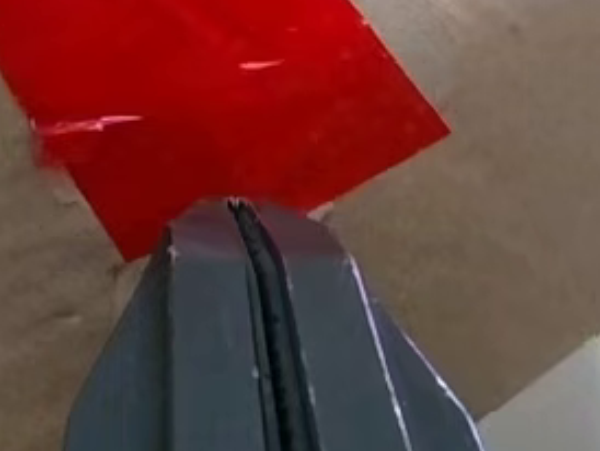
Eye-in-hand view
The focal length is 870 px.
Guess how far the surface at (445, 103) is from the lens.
5 in, roughly.
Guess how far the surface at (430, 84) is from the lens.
5 in, roughly.
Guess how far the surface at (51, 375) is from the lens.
4 in, roughly.
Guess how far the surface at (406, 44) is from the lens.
5 in, roughly.
